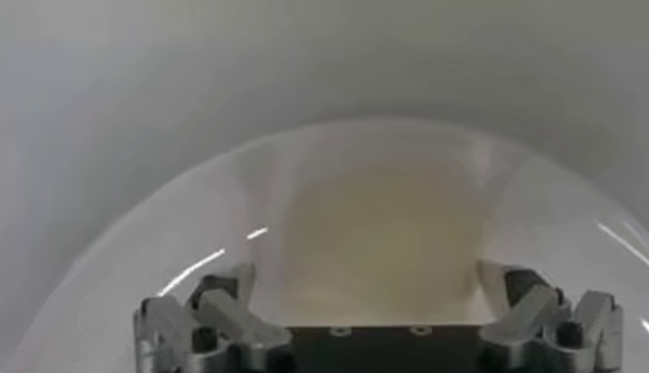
Operator: What depth does the camera see the spot at pixel (389, 202) at? A rough figure will do.
Robot: Approximately 23 cm
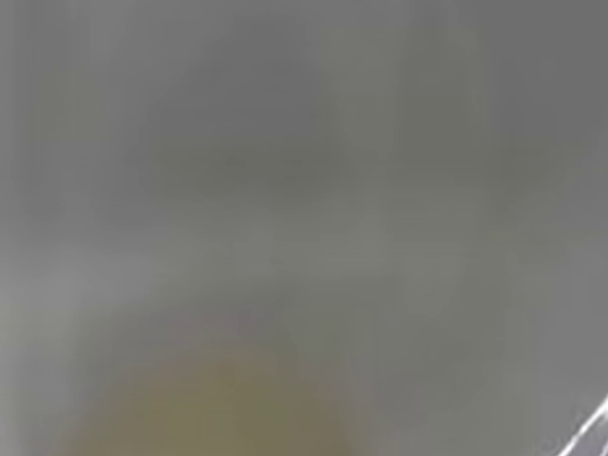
Operator: What depth does the camera see the spot at pixel (593, 315) at? A rough figure will do.
Robot: Approximately 25 cm
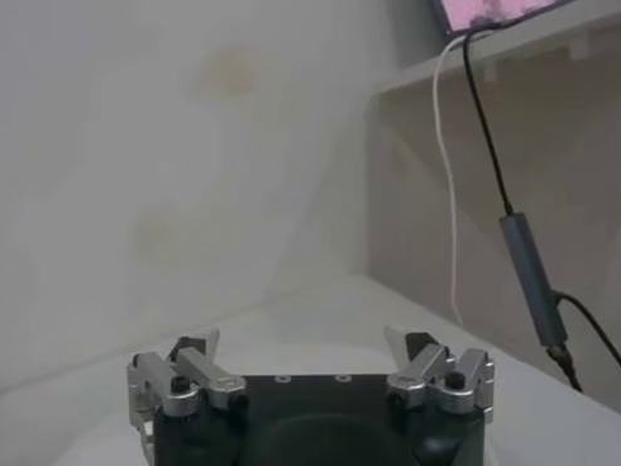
Operator: What depth does the camera see the spot at pixel (352, 343) at? A rough figure will do.
Robot: Approximately 43 cm
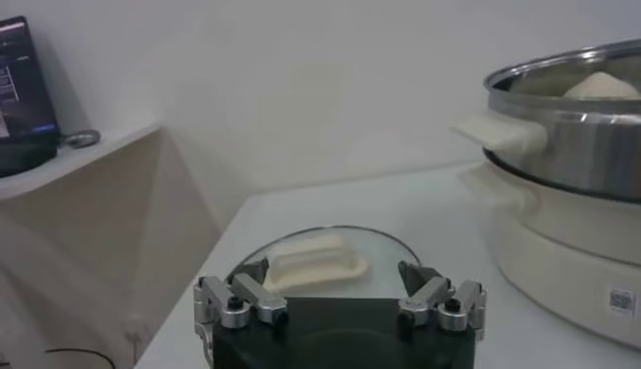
Operator: What depth does the camera see the spot at pixel (129, 346) at? A rough figure will do.
Robot: Approximately 106 cm
